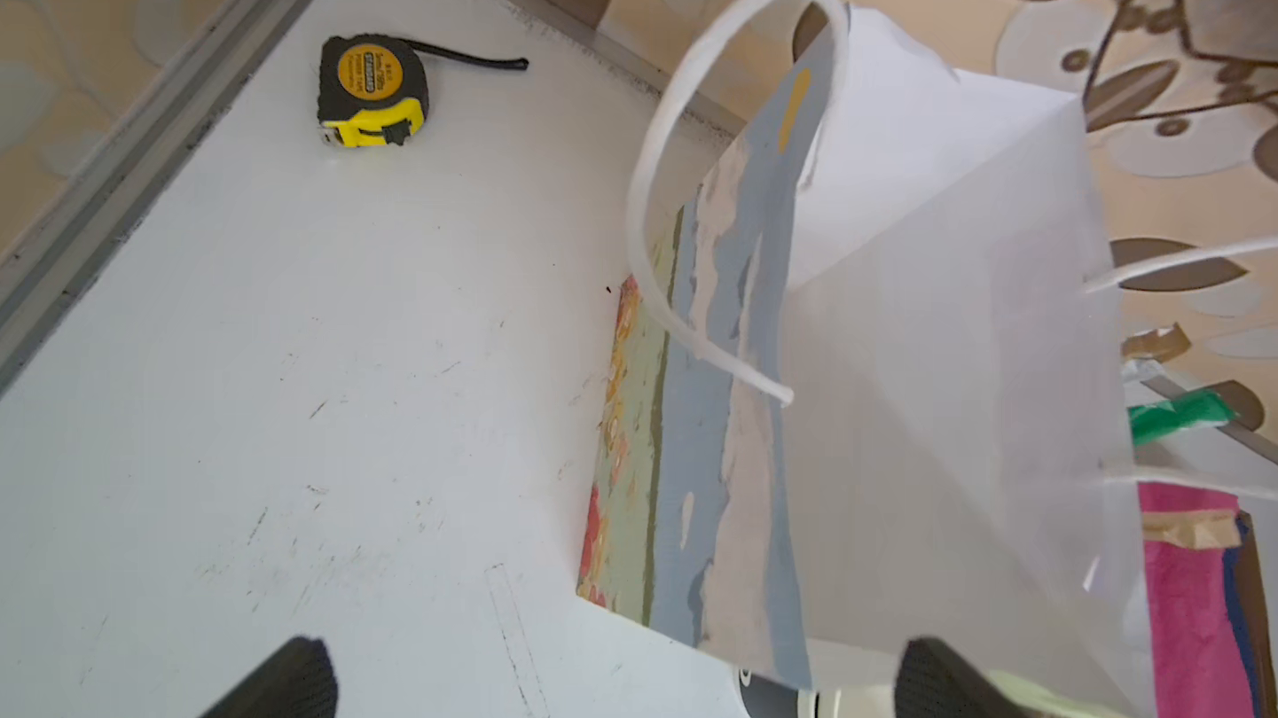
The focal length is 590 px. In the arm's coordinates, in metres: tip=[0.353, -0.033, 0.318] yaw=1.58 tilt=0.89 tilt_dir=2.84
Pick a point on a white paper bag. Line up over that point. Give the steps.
White paper bag: at (921, 356)
Going straight down, the gripper lands at: (450, 601)
Gap right in the image ≈ 0.196 m
Gap up in the image ≈ 0.105 m
Image right, in the arm's axes = (cos(yaw), sin(yaw)) = (cos(1.58), sin(1.58)) = (-0.009, 1.000)
Image up, in the arm's axes = (-sin(yaw), cos(yaw)) = (-1.000, -0.009)
Move = gap right × image right + gap up × image up = 0.196 × (-0.009, 1.000) + 0.105 × (-1.000, -0.009) = (-0.107, 0.195) m
Goal = tip + move = (0.353, -0.033) + (-0.107, 0.195) = (0.246, 0.162) m
Distance to move = √((-0.107)² + 0.195²) = 0.222 m
Lined up before moving (within 0.02 m)? 0.222 ≥ 0.02, so no
